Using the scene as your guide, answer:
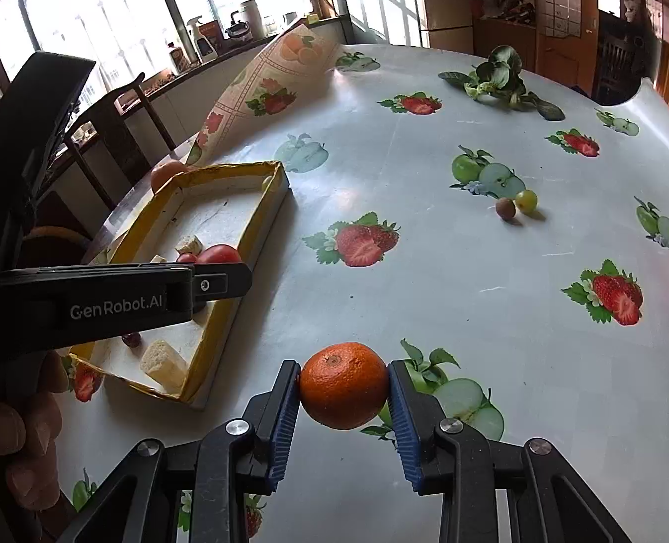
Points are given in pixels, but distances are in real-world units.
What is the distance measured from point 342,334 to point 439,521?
15.5 centimetres

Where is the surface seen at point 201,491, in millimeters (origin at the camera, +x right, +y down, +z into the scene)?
(-28, 45, 47)

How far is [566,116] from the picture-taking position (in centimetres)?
34.5

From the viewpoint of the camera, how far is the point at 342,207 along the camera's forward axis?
0.33 metres

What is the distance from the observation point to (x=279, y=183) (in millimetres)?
346

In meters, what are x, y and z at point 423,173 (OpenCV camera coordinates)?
(0.103, -0.117, 0.336)

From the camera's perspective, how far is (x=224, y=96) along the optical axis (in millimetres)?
456

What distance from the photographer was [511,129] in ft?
1.14

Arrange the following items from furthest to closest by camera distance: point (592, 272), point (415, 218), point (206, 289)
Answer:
point (415, 218)
point (592, 272)
point (206, 289)

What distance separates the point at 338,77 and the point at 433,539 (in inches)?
24.88

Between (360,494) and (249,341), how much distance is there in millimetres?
152

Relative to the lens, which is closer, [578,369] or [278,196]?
[578,369]

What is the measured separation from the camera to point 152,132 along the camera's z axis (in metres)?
1.05

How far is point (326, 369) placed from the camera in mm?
103

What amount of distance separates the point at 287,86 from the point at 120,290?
56.1 centimetres

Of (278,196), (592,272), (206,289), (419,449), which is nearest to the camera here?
(419,449)

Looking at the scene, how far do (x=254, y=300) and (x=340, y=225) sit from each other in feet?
0.38

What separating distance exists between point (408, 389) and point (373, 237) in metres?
0.22

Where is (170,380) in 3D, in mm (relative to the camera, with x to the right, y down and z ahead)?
(-139, 89, 219)

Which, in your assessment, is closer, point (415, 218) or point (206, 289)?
point (206, 289)

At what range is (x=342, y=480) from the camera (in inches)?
6.25

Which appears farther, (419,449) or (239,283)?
(239,283)

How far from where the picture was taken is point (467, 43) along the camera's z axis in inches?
53.54
